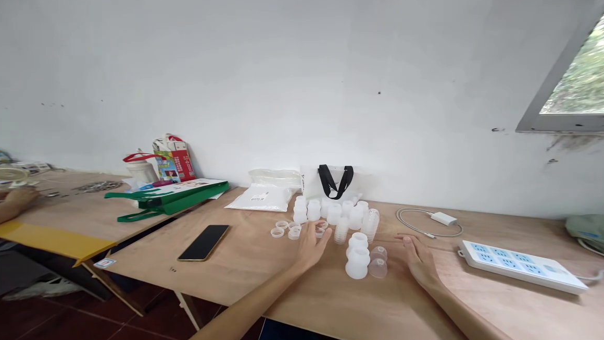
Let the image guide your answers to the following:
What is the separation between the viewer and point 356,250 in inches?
14.16

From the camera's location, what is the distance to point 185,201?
737 mm

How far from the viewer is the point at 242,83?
2.572 feet

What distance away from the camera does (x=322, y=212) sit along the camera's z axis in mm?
633

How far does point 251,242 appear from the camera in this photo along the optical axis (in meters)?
0.509

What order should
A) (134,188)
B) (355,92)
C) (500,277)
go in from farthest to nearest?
1. (134,188)
2. (355,92)
3. (500,277)

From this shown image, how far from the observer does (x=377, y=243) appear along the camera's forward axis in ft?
1.639

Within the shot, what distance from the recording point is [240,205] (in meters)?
0.728

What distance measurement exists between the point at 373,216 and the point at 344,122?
0.472 metres

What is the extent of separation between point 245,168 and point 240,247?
55.4 centimetres

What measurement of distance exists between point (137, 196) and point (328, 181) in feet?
2.461

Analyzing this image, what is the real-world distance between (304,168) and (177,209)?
0.587m

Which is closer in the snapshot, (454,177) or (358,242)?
(358,242)

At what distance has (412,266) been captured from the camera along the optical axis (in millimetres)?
353

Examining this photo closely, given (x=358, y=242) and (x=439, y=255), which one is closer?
(x=358, y=242)

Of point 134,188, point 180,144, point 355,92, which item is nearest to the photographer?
point 355,92

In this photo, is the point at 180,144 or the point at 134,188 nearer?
the point at 134,188

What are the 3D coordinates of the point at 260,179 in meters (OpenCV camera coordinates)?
(-0.226, 0.072, 0.920)

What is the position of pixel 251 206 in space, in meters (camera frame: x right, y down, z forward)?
(-0.214, 0.207, 0.707)

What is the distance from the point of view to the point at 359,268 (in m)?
0.365

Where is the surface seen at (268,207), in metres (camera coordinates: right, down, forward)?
(-0.136, 0.205, 0.678)

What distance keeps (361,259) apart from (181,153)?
40.53 inches

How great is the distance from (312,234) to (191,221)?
524 millimetres
